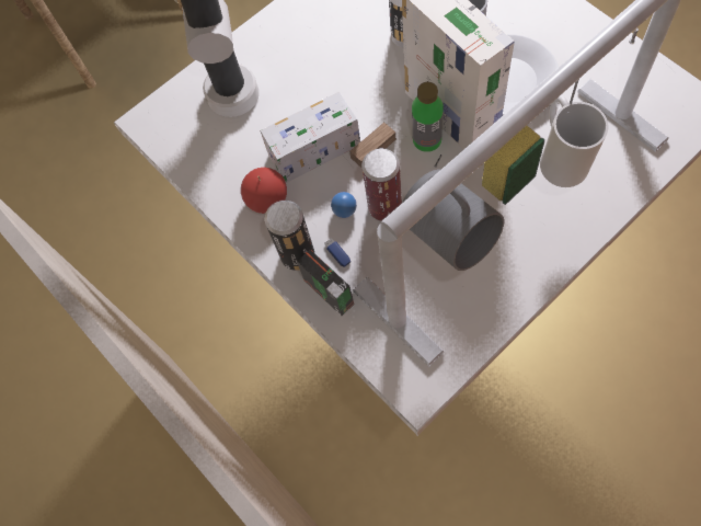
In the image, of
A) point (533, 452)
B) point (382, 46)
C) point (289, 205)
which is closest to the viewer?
point (289, 205)

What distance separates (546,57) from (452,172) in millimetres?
524

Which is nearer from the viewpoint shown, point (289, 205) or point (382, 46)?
point (289, 205)

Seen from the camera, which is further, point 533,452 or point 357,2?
point 533,452

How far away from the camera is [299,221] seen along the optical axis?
105.8 cm

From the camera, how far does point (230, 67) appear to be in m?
1.21

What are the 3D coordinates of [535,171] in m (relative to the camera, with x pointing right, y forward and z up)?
(0.227, 0.944, 0.112)

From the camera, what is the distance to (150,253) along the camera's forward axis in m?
2.21

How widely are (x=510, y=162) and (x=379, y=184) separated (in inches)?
9.89

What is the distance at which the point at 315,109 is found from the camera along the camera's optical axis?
1197mm

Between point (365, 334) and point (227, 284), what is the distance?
3.578 feet

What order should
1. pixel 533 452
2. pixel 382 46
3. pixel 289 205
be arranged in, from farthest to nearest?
pixel 533 452 > pixel 382 46 > pixel 289 205

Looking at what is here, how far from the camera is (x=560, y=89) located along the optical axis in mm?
888

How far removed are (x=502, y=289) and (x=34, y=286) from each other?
1540 millimetres

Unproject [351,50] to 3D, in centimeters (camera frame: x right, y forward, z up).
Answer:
(0.1, 132.7, 36.3)

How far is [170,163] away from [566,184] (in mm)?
629

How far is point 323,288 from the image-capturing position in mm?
1090

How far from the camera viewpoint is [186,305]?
2.14 metres

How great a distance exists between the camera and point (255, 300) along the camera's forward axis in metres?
2.13

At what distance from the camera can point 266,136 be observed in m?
1.19

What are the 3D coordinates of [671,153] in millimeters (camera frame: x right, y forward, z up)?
(504, 1197, 171)

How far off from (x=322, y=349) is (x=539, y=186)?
1.00 meters
